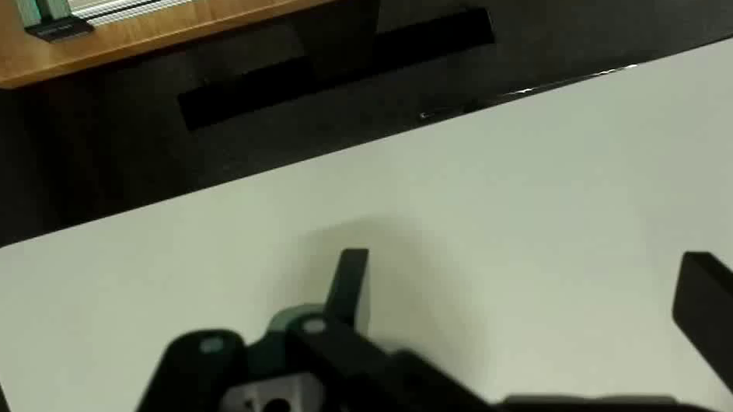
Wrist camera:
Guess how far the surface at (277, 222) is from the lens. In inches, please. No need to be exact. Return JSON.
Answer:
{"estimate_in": 20}
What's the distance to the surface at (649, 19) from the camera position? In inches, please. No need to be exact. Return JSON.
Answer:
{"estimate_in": 45}
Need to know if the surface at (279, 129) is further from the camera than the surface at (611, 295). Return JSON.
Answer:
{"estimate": true}
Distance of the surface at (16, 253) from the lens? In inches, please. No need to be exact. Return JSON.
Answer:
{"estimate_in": 19}
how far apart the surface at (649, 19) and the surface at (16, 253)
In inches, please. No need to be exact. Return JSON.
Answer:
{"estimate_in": 46}
